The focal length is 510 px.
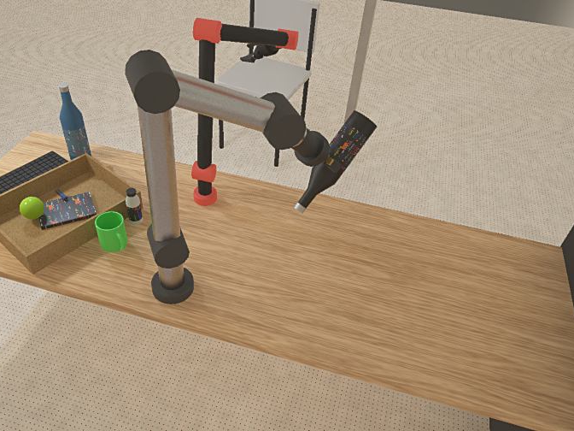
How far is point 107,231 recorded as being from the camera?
1453mm

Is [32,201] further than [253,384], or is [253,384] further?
[253,384]

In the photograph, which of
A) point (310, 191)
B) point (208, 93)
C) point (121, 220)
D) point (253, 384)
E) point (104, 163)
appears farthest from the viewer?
point (253, 384)

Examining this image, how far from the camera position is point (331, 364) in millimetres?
1293

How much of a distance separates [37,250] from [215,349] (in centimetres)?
93.1

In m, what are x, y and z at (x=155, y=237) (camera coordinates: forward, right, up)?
(1.254, -0.330, -0.055)

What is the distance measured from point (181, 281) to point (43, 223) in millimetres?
531

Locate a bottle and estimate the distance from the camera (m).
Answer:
(133, 207), 1.557 m

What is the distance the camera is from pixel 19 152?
6.033ft

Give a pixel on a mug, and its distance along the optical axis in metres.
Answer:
[114,236], 1.474 metres

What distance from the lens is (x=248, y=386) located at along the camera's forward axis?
1986 millimetres

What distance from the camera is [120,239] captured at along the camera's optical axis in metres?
1.457

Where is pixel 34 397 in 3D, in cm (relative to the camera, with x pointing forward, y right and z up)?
(187.6, -96.0, -69.0)

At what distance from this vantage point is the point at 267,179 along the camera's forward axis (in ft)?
9.705

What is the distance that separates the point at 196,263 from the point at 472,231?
91.5 cm

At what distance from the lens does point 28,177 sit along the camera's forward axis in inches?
67.45

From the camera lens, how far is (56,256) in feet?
4.806

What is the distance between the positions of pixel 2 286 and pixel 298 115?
1.838 meters

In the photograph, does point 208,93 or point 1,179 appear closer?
point 208,93
